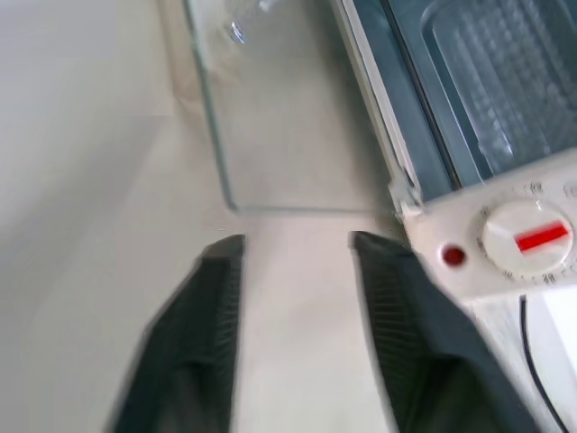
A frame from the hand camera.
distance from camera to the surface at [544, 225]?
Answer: 19.4 cm
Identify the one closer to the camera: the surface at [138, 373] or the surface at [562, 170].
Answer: The surface at [138, 373]
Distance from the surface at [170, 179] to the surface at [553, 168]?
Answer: 20.6 cm
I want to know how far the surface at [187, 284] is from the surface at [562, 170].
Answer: 21.7 cm
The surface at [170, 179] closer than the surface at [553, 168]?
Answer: Yes
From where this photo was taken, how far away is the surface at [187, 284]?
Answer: 7.1 cm
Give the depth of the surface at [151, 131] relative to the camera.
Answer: 15.5 cm
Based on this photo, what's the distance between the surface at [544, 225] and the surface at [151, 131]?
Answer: 21.0 cm
